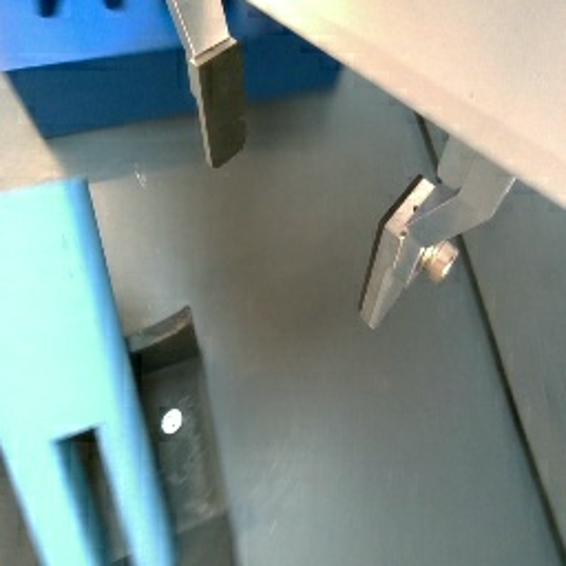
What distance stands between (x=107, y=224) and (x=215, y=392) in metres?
0.113

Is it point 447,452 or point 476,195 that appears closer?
point 476,195

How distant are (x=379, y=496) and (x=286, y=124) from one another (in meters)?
0.213

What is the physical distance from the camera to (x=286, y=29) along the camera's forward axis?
238 millimetres

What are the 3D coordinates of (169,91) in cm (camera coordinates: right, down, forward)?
(-7.6, -10.1, 24.2)

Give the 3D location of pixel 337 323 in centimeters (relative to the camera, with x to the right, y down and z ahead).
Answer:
(4.3, 2.2, 24.3)

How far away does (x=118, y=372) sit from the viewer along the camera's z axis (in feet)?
0.475

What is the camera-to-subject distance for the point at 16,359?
13.0cm

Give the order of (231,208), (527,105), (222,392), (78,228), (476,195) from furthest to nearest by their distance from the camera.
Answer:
(231,208)
(222,392)
(78,228)
(476,195)
(527,105)

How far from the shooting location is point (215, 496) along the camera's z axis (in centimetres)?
19.9

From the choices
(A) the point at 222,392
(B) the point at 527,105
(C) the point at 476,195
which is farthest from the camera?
(A) the point at 222,392

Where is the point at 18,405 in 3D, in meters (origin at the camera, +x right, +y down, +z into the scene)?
(-0.101, 0.036, 0.134)

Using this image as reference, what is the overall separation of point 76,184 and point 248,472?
0.154 meters

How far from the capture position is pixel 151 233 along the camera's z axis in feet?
0.777

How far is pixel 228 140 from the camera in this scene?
148mm

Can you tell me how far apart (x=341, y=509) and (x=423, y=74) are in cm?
20.0

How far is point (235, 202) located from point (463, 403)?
0.196 m

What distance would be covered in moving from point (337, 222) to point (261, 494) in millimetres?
151

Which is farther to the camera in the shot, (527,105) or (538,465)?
(538,465)

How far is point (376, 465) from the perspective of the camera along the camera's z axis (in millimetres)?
224

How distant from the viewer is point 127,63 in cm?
21.5

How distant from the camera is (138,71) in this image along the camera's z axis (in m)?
0.222
